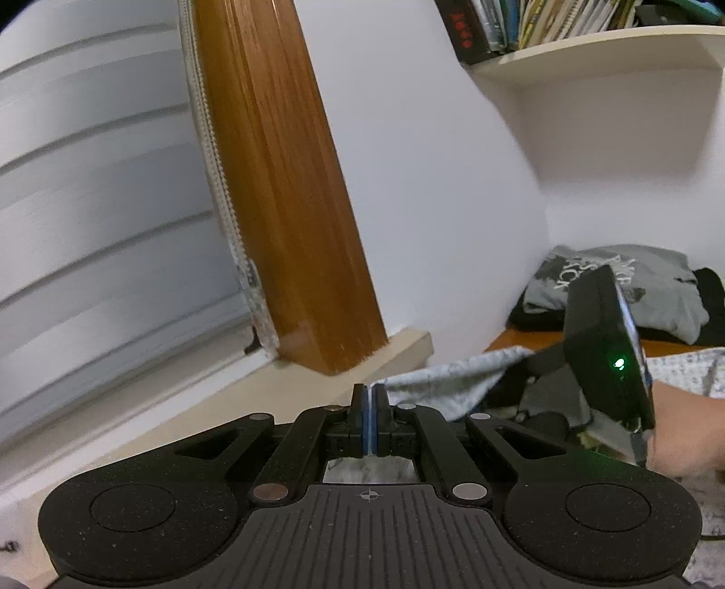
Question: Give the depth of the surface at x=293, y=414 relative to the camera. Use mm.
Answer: 268

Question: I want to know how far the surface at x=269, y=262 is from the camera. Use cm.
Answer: 30.3

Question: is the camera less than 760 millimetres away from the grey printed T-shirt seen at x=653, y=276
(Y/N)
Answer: Y.

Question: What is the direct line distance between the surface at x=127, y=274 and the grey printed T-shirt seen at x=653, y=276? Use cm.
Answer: 73.7

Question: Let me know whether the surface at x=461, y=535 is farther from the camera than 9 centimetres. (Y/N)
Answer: N.

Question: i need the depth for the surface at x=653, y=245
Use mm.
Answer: 538

